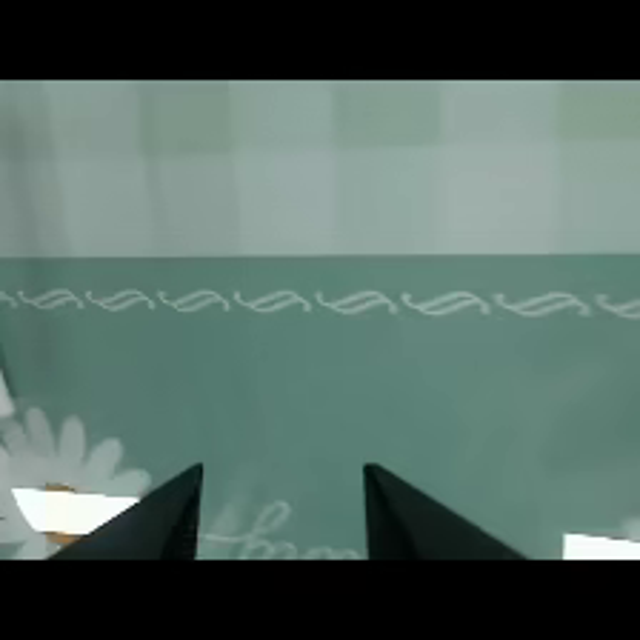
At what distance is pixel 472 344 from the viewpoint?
0.282 meters

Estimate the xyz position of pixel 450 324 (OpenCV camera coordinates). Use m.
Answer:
(0.074, -0.014, 0.283)

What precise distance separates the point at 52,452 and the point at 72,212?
133 mm

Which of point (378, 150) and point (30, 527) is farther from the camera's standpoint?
point (30, 527)

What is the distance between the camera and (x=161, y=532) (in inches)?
5.76

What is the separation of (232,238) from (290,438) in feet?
0.328

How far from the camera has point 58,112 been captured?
295mm

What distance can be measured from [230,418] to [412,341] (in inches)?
3.85

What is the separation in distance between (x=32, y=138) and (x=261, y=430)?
6.80 inches

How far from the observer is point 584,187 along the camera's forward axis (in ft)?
0.845

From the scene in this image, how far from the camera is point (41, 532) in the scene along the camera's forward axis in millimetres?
381

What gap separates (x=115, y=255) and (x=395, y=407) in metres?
0.150

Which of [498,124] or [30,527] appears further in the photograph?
[30,527]

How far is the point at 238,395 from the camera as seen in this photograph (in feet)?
1.045

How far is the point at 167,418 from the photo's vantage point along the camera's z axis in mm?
333

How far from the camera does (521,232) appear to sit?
267mm

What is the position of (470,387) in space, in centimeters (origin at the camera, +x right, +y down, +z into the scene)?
(8.4, 1.4, 28.8)

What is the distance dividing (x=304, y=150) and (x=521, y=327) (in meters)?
0.118

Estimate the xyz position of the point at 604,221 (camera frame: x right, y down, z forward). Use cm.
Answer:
(12.8, -5.3, 25.9)

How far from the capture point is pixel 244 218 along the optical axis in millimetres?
291
